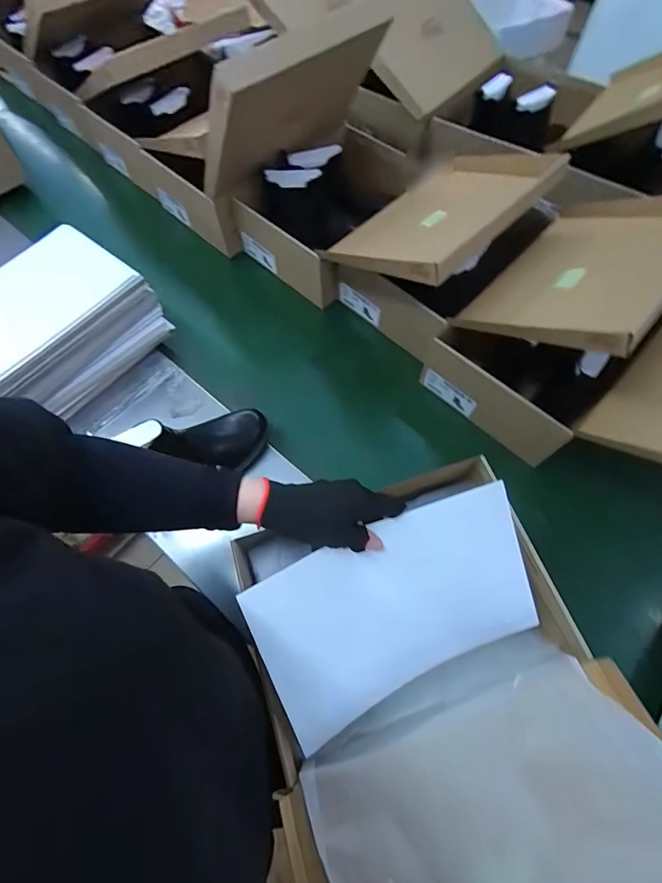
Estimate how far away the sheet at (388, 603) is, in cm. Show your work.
Opposite edges: (269, 677), (518, 540)
Real size ~ 30.2 cm
Size in the image = sqrt((518 - 269)**2 + (677 - 540)**2) = 284 px
Focal length ~ 410 px
Depth = focal length * real size / size in the image = 410 * 30.2 / 284 = 43.6 cm
